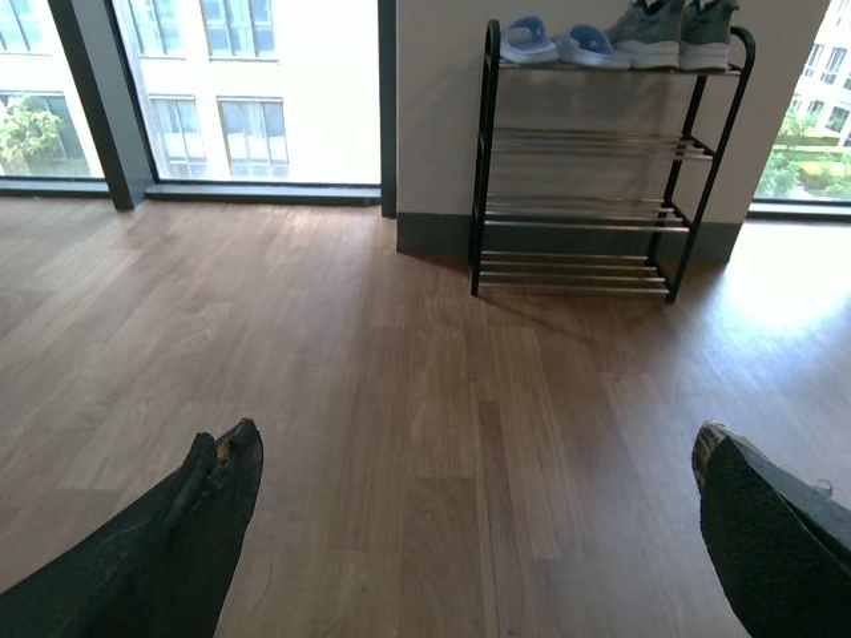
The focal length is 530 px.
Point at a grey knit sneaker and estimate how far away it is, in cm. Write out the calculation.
Pixel: (645, 32)
Edges: (607, 34), (678, 34)
Span in pixels = 678 - 607 = 71 px
Physical span ≈ 12.0 cm
Depth = focal length × physical span / span in pixels = 530 × 12.0 / 71 = 89.6 cm
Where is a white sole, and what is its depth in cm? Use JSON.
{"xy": [696, 56], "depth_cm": 92.2}
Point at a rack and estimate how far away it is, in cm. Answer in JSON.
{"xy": [652, 218], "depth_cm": 125.4}
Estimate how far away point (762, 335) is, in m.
1.05
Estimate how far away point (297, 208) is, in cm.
162.5
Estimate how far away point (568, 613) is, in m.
0.59
